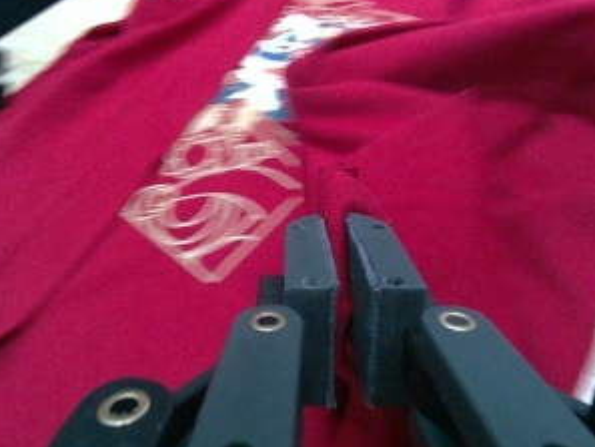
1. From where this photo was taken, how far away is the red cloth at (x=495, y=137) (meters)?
About 0.197 m from the camera.
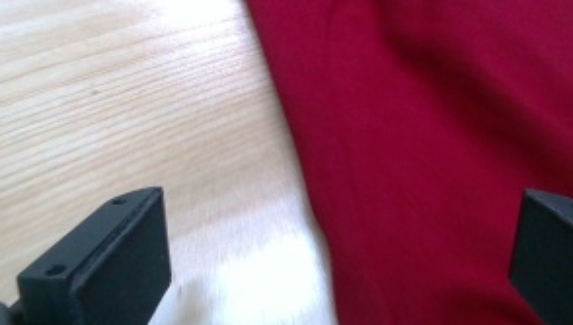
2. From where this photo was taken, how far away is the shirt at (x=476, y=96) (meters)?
About 0.149 m from the camera.
